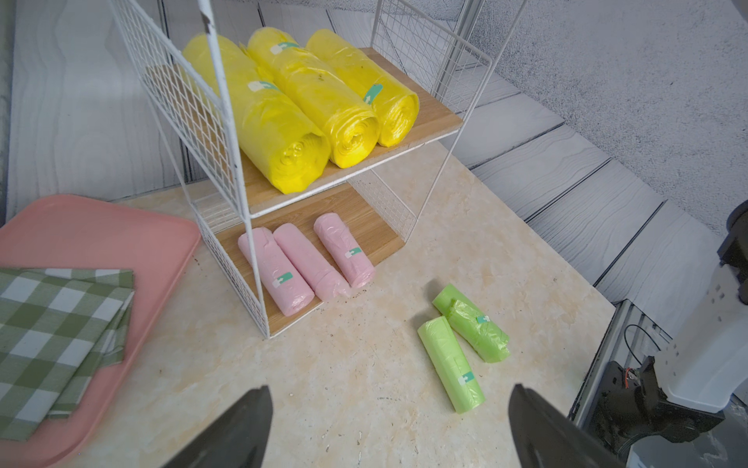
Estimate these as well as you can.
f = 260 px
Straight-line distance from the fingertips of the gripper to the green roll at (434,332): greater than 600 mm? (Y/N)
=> N
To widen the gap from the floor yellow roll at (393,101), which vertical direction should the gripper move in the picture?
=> down
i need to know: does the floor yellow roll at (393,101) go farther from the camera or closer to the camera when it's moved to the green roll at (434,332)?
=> farther
